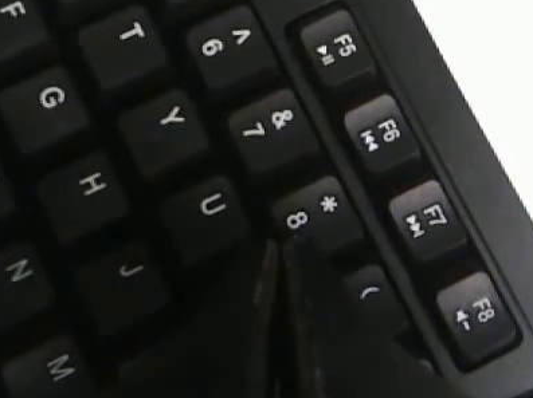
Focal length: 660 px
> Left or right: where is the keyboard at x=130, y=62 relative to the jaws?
left
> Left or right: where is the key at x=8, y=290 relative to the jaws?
left
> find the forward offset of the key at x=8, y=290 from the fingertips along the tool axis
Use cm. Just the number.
0.5
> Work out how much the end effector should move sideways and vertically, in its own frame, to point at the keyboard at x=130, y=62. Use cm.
left by 2.9 / up by 4.2
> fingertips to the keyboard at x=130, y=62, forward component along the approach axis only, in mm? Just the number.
26
